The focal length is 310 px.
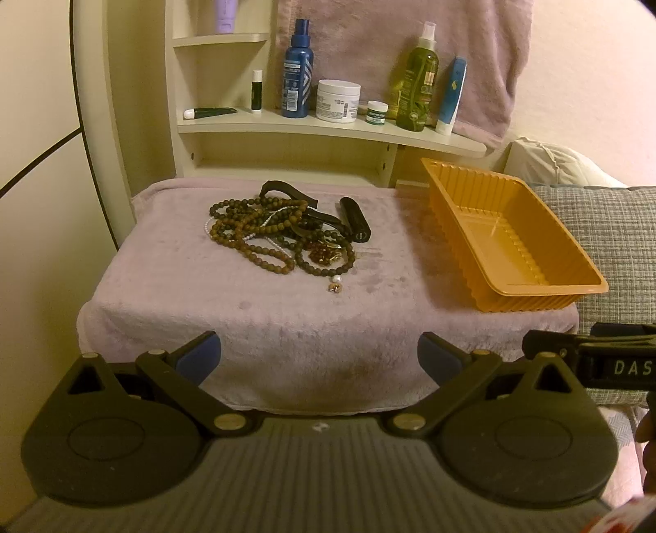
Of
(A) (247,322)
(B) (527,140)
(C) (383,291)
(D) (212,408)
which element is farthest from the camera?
(B) (527,140)

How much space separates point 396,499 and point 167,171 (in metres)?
0.596

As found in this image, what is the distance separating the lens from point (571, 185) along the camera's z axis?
391 mm

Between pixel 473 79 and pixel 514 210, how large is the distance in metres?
0.225

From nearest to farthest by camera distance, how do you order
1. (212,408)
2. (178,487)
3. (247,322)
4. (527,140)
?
(178,487)
(212,408)
(247,322)
(527,140)

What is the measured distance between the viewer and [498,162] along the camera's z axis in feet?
1.737

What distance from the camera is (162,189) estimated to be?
1.286 ft

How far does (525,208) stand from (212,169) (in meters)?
0.510

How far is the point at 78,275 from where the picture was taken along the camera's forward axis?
1.427 feet

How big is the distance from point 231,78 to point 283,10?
134mm

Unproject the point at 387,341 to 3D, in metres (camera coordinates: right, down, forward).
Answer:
(0.061, 0.074, 0.270)

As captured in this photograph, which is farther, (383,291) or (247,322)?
(383,291)

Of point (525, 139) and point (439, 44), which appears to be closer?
point (439, 44)

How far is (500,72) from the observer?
0.369 m

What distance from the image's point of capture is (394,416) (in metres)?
0.061

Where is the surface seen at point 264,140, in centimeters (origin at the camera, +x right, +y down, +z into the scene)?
(-9.3, -20.1, 47.5)

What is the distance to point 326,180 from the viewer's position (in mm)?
465

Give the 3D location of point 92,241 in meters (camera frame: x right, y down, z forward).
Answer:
(-0.435, -0.038, 0.464)

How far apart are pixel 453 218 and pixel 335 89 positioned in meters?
0.227

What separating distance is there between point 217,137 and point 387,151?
11.03 inches

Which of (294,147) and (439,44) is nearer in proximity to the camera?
(439,44)

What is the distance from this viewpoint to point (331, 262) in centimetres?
31.9

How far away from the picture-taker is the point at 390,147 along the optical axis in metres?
0.434
